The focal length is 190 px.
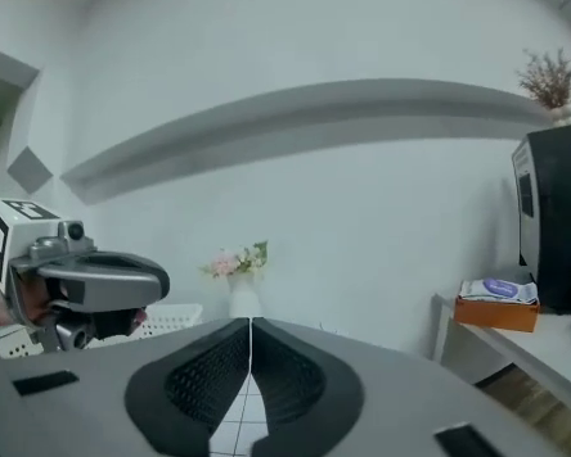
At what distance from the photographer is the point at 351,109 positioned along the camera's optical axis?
25.74 inches

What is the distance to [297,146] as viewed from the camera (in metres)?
0.677

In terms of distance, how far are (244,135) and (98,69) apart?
93.2 centimetres

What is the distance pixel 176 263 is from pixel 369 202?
2.627 ft

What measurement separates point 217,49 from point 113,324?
830 mm

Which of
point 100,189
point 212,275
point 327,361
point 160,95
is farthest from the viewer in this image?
point 100,189

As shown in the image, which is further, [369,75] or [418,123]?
[418,123]

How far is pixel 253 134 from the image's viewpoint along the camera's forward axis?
26.80 inches

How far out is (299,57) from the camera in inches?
19.52

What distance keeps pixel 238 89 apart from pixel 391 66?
0.501 m

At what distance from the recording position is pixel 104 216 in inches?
29.15

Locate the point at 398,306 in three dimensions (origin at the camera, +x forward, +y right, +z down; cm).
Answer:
(70.4, 44.9, 30.3)

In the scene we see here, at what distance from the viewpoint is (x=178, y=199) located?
0.713 m

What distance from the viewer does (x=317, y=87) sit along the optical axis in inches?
20.56

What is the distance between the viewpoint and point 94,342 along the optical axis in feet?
0.967

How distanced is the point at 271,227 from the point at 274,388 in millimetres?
624

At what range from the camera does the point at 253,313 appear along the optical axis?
48.0 centimetres

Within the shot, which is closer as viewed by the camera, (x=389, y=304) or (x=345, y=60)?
(x=345, y=60)

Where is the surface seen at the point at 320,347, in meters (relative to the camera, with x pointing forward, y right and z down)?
(0.077, 0.016, 0.051)

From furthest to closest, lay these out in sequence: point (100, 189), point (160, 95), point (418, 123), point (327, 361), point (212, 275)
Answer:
point (100, 189) → point (418, 123) → point (160, 95) → point (212, 275) → point (327, 361)

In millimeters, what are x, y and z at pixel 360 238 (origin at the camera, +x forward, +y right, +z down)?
(689, 271, 35)

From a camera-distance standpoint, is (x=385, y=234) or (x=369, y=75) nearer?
(x=369, y=75)

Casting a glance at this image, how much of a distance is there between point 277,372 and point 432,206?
32.73 inches
